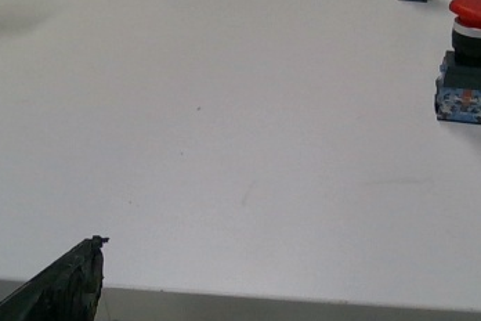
### Relative to my gripper, is the red-capped button at column 476, row 10 on the left or the right?
right

### After going 5 inches forward, am I still short of the red-capped button at column 476, row 10? Answer yes or no.
yes

